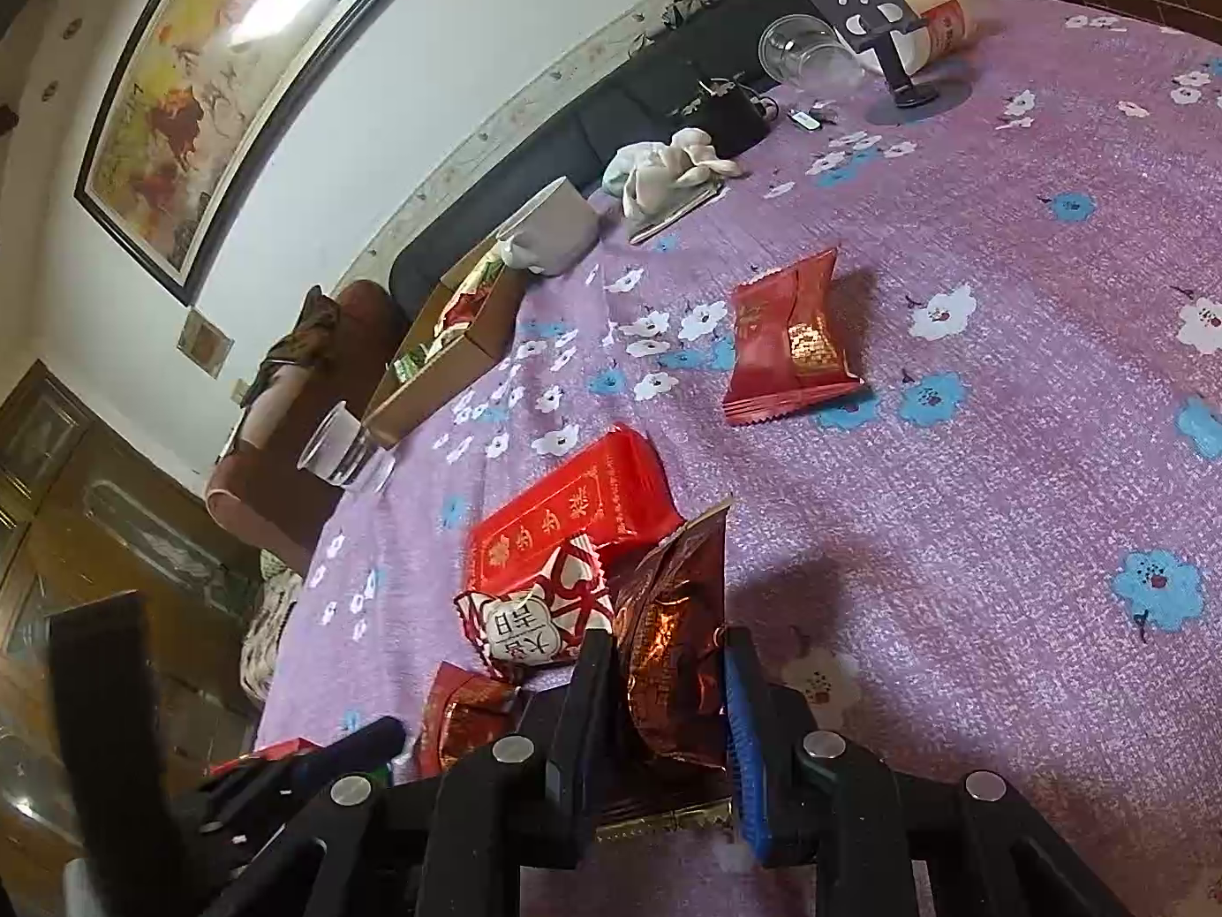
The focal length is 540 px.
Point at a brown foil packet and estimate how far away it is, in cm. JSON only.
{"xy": [670, 612], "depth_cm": 11.0}
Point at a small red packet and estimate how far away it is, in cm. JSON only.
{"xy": [792, 365], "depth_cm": 18.5}
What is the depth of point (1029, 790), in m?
0.08
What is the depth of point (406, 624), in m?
0.27
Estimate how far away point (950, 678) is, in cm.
10.6
